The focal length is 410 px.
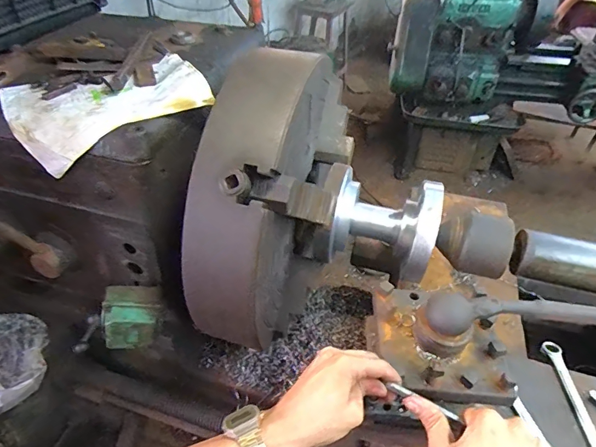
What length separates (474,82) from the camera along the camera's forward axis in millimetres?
2209

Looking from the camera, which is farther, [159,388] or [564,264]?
[159,388]

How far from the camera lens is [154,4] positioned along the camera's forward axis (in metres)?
2.007

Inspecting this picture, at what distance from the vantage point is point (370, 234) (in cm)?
67.7

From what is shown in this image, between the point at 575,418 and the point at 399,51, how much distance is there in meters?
2.092

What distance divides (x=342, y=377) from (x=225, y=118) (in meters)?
0.324

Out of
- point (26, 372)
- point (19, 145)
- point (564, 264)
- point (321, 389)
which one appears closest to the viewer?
point (321, 389)

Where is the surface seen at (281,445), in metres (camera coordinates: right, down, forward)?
(-0.015, 0.193, 0.360)

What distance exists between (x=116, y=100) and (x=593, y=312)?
659mm

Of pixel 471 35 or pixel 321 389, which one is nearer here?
pixel 321 389

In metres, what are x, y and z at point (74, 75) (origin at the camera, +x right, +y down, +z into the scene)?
(-0.351, -0.232, 0.627)

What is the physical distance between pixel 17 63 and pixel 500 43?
2.218 metres

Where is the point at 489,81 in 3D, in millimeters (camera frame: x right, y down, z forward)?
(983, -735, 2220)

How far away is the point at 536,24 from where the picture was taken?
6.913 ft

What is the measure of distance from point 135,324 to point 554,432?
1.884 feet

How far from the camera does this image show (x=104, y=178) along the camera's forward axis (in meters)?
0.569

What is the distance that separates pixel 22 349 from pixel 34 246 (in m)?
0.236

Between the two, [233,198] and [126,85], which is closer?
[233,198]

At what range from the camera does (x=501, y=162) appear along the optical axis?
2.549m

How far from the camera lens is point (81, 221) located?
65.0 centimetres

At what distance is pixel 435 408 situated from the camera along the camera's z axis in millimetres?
388

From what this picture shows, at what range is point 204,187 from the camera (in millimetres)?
497

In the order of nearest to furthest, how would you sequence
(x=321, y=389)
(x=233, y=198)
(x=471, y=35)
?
(x=321, y=389) < (x=233, y=198) < (x=471, y=35)
